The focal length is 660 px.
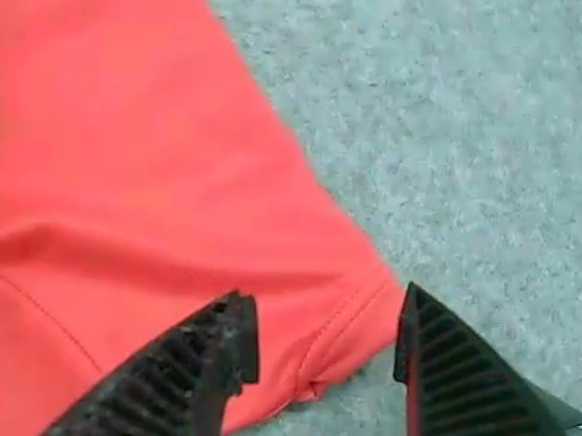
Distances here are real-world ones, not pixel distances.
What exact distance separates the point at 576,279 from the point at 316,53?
0.584ft

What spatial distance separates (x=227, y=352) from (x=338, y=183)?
0.182m

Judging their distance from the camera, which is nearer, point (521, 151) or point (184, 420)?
point (184, 420)

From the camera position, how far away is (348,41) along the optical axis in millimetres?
301

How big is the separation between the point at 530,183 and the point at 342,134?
4.21 inches

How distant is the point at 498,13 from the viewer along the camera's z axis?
0.334 m

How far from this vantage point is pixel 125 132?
248 millimetres

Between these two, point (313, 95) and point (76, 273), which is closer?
point (76, 273)

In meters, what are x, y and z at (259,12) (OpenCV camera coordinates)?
(-0.013, -0.089, 0.286)

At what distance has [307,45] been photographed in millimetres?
293

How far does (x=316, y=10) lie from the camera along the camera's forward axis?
0.296 m

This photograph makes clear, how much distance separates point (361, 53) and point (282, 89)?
0.143 ft

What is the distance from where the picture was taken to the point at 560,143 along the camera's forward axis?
343 millimetres

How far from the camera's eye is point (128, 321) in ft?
0.767

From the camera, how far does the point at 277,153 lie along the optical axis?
0.879 ft

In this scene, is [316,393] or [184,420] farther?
[316,393]

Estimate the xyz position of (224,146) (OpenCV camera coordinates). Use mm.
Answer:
(-26, -28, 261)

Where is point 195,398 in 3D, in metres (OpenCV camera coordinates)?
(-0.015, 0.028, 0.103)

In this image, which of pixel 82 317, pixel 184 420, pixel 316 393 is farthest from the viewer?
pixel 316 393

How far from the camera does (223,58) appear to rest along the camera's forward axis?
267 mm

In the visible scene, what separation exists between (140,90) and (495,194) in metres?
0.177

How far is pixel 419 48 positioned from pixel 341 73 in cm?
4.5

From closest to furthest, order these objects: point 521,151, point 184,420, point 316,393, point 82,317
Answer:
point 184,420 → point 82,317 → point 316,393 → point 521,151
